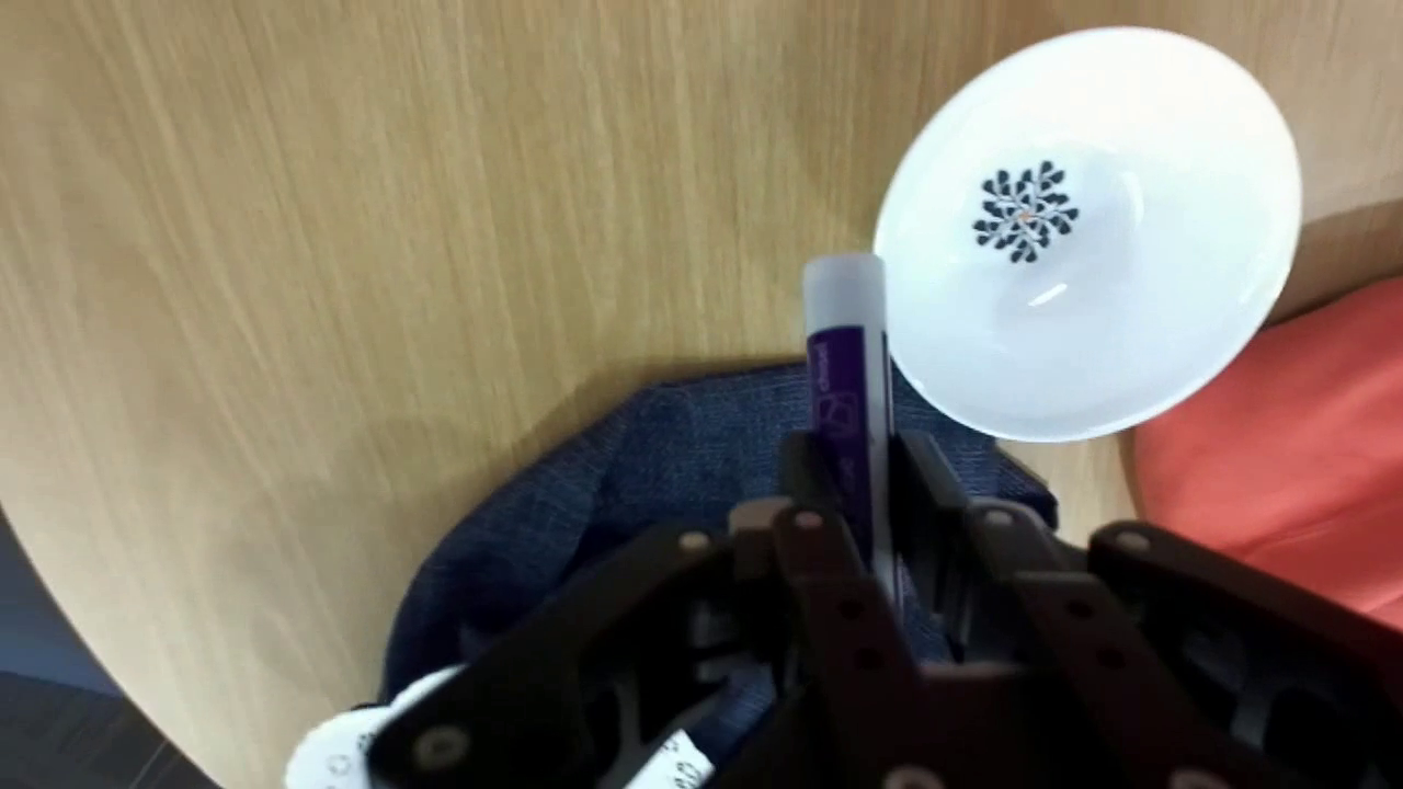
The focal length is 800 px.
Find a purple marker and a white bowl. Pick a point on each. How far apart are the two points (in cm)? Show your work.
Purple marker: pixel (845, 277), depth ≈ 16.9 cm
White bowl: pixel (1054, 341), depth ≈ 33.8 cm
Difference in the image plane ≈ 11.7 cm
Depth difference = 33.8 - 16.9 = 16.9 cm
Distance = √(difference in the image plane² + depth difference²) = √(11.7² + 16.9²) = 20.6 cm
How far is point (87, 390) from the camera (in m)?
0.373
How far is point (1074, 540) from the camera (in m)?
0.406
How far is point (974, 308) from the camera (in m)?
0.339
